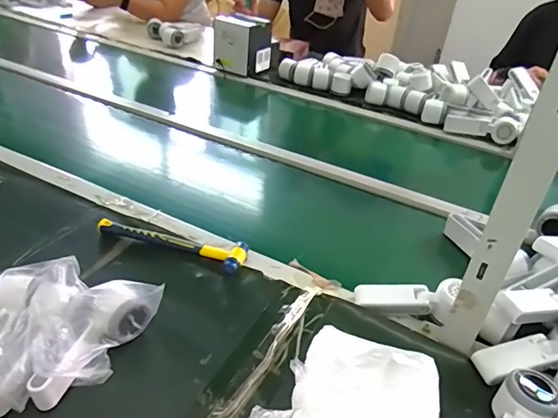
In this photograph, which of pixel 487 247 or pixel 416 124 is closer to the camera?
pixel 487 247

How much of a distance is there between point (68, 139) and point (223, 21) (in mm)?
604

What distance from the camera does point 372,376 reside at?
50.4 cm

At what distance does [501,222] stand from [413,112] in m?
0.832

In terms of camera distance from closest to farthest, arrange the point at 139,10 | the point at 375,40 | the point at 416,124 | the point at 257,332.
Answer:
the point at 257,332, the point at 416,124, the point at 139,10, the point at 375,40

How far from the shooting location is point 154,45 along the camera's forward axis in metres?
1.670

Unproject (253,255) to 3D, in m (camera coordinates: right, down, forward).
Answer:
(-0.040, 0.074, 0.741)

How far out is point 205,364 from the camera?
0.572m

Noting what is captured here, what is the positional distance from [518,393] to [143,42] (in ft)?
5.409

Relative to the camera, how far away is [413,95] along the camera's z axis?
1262mm

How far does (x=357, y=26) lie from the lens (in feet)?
5.926

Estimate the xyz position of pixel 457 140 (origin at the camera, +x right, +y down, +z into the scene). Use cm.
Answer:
(46.2, -17.4, 122.3)

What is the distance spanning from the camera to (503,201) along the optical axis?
18.88 inches

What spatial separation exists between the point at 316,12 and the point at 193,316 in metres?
1.463

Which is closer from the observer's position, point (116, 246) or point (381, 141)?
point (116, 246)

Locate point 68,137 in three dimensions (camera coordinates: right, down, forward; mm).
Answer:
(-658, -220, 1480)

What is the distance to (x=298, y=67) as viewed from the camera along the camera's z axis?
1.382 meters

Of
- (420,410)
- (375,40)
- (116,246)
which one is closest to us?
(420,410)

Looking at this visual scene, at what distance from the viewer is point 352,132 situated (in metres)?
1.963

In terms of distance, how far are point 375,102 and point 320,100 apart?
152mm

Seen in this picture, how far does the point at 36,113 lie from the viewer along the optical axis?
1445 mm

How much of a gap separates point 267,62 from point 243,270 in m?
0.932

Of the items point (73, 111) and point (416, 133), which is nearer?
point (416, 133)
